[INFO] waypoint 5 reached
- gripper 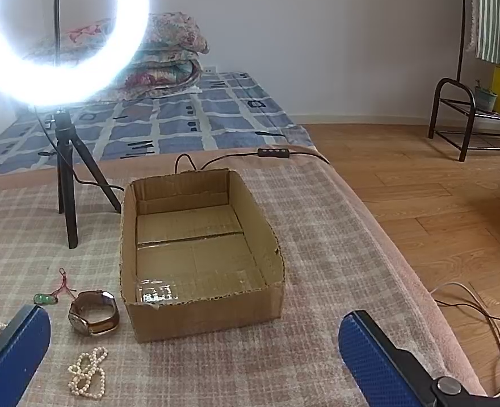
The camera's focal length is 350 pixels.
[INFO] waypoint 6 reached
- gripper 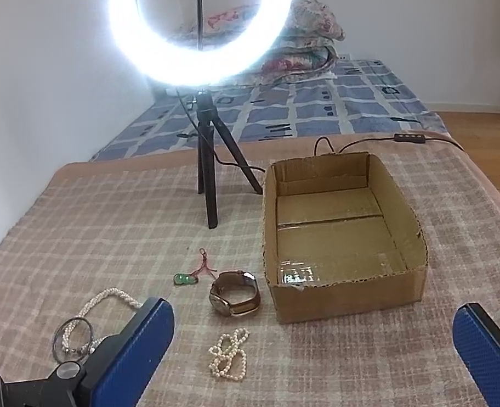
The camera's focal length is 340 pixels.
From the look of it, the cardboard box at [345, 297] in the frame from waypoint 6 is 1.0 feet from the camera.
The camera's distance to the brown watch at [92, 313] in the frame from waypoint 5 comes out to 1.2 feet.
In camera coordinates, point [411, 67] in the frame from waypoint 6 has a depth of 5.1 feet.
